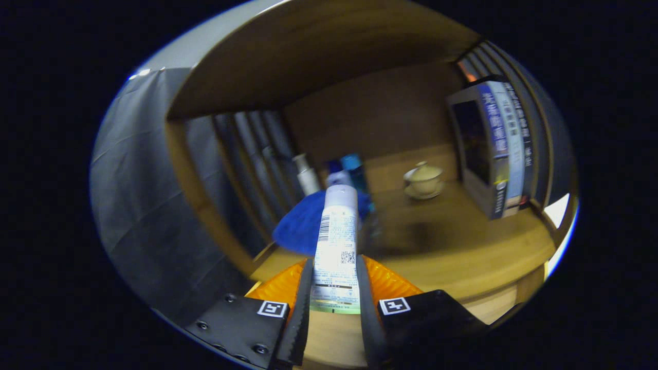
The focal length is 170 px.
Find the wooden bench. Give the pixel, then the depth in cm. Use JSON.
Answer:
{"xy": [462, 241], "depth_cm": 19.4}

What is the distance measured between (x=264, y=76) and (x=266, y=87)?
0.054 meters

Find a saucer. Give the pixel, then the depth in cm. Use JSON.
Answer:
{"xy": [425, 195], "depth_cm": 35.1}

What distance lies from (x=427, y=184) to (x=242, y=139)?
1.410ft

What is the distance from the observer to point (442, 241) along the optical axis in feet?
0.715

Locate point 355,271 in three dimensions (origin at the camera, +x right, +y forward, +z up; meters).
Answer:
(0.019, 0.129, -0.079)

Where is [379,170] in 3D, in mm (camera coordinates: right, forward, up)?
(132, 463, 68)

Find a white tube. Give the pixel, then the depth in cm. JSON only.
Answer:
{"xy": [336, 241], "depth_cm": 15.2}

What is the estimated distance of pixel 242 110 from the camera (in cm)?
32.9

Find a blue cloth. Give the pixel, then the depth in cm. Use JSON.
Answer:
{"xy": [298, 226], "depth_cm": 32.2}

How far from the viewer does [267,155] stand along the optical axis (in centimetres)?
38.8

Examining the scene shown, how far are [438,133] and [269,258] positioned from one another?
1.754ft

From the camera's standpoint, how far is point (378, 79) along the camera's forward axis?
33.2 centimetres

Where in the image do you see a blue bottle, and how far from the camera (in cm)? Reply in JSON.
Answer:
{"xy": [354, 172], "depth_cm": 42.2}

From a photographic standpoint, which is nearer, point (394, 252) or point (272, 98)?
point (394, 252)

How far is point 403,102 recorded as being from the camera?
34.4 cm

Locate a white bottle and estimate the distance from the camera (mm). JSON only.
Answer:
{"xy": [307, 175], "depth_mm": 477}

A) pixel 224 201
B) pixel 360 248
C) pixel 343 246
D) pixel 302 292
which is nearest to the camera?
pixel 302 292

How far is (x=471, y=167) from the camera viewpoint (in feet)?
0.789

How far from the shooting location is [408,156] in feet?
1.363

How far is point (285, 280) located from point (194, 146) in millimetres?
943

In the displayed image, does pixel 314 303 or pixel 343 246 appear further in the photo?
pixel 343 246

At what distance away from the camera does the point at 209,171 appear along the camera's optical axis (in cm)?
70.1
